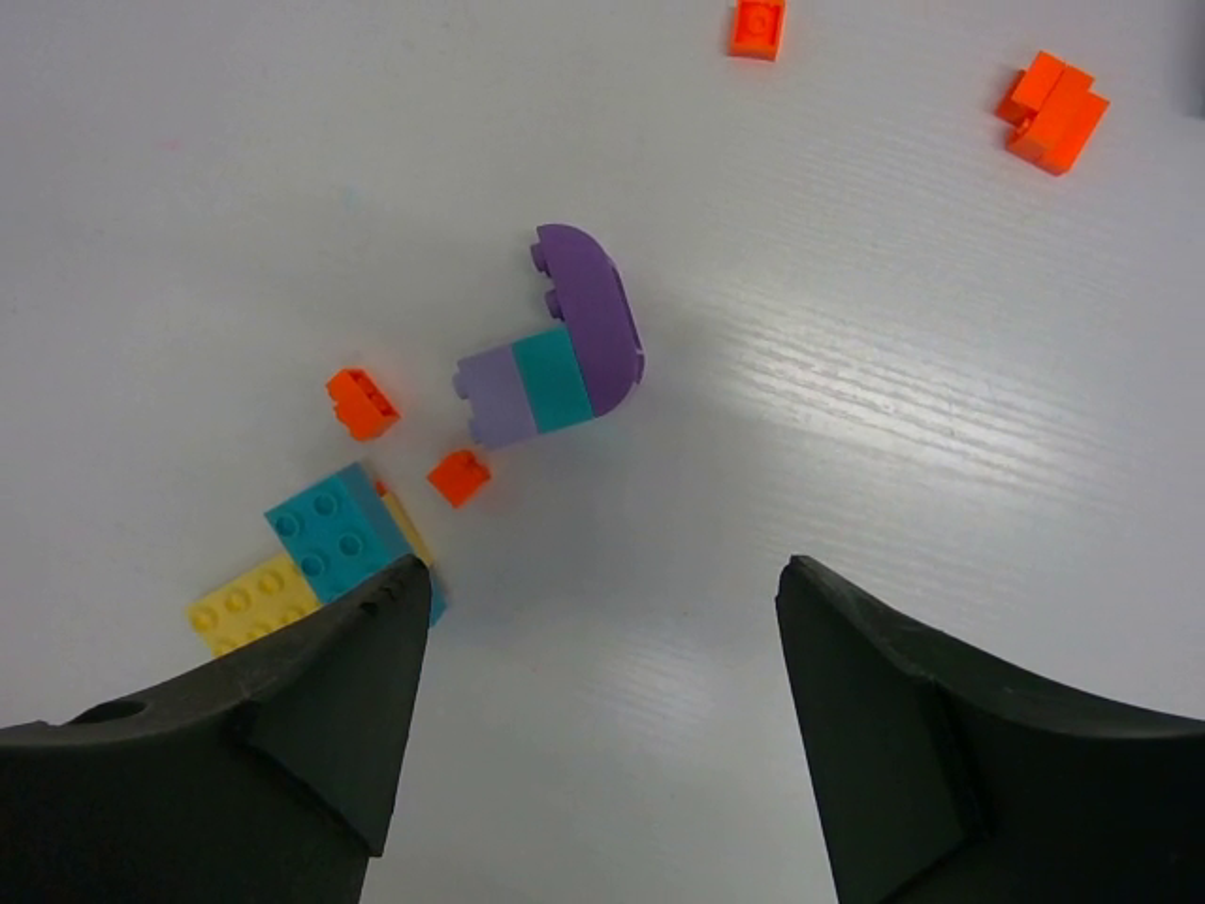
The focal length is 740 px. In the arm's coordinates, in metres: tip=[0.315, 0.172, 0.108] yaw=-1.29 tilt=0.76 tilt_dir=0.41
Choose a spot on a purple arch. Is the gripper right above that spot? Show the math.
Purple arch: at (594, 311)
Where the gripper would land: (645, 492)
Offset right in the picture ≈ -0.013 m
Offset up in the picture ≈ 0.062 m
Picture right, in the arm's axes = (cos(yaw), sin(yaw)) = (cos(-1.29), sin(-1.29)) = (0.277, -0.961)
Picture up, in the arm's axes = (-sin(yaw), cos(yaw)) = (0.961, 0.277)
Move = offset right × picture right + offset up × picture up = -0.013 × (0.277, -0.961) + 0.062 × (0.961, 0.277) = (0.056, 0.030) m
New position = tip + move = (0.315, 0.172) + (0.056, 0.030) = (0.371, 0.202) m
Distance to move = √(0.056² + 0.030²) = 0.064 m
Lined up (within 0.02 m)? 0.064 ≥ 0.02, so no
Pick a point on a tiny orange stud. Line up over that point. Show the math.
Tiny orange stud: at (458, 475)
Where the gripper would land: (645, 492)
Offset right in the picture ≈ -0.065 m
Offset up in the picture ≈ 0.008 m
Picture right, in the arm's axes = (cos(yaw), sin(yaw)) = (cos(-1.29), sin(-1.29)) = (0.277, -0.961)
Picture up, in the arm's axes = (-sin(yaw), cos(yaw)) = (0.961, 0.277)
Move = offset right × picture right + offset up × picture up = -0.065 × (0.277, -0.961) + 0.008 × (0.961, 0.277) = (-0.010, 0.065) m
New position = tip + move = (0.315, 0.172) + (-0.010, 0.065) = (0.305, 0.237) m
Distance to move = √((-0.010)² + 0.065²) = 0.066 m
Already lined up (within 0.02 m)? 0.066 ≥ 0.02, so no
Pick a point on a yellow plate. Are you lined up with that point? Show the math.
Yellow plate: at (253, 607)
Where the gripper would land: (645, 492)
Offset right in the picture ≈ -0.146 m
Offset up in the picture ≈ -0.042 m
Picture right, in the arm's axes = (cos(yaw), sin(yaw)) = (cos(-1.29), sin(-1.29)) = (0.277, -0.961)
Picture up, in the arm's axes = (-sin(yaw), cos(yaw)) = (0.961, 0.277)
Move = offset right × picture right + offset up × picture up = -0.146 × (0.277, -0.961) + (-0.042) × (0.961, 0.277) = (-0.081, 0.129) m
New position = tip + move = (0.315, 0.172) + (-0.081, 0.129) = (0.234, 0.301) m
Distance to move = √((-0.081)² + 0.129²) = 0.152 m
Lined up (within 0.02 m)? 0.152 ≥ 0.02, so no
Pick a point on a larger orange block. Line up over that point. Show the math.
Larger orange block: at (1051, 110)
Where the gripper would land: (645, 492)
Offset right in the picture ≈ 0.128 m
Offset up in the picture ≈ 0.122 m
Picture right, in the arm's axes = (cos(yaw), sin(yaw)) = (cos(-1.29), sin(-1.29)) = (0.277, -0.961)
Picture up, in the arm's axes = (-sin(yaw), cos(yaw)) = (0.961, 0.277)
Move = offset right × picture right + offset up × picture up = 0.128 × (0.277, -0.961) + 0.122 × (0.961, 0.277) = (0.153, -0.089) m
New position = tip + move = (0.315, 0.172) + (0.153, -0.089) = (0.468, 0.083) m
Distance to move = √(0.153² + (-0.089)²) = 0.177 m
Already lined up (within 0.02 m)? 0.177 ≥ 0.02, so no
